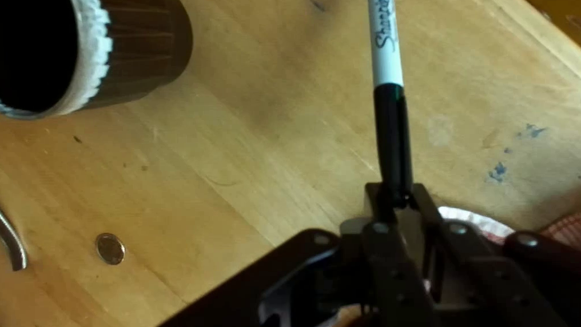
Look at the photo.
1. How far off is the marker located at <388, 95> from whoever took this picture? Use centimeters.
15.9 centimetres
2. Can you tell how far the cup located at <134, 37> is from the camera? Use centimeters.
19.4 centimetres
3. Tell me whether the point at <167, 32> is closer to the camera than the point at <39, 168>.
Yes
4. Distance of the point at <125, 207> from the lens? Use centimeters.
29.5 centimetres
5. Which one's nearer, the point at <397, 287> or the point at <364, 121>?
The point at <397, 287>
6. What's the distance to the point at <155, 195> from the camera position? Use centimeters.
28.4 centimetres
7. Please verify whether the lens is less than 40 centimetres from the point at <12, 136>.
Yes
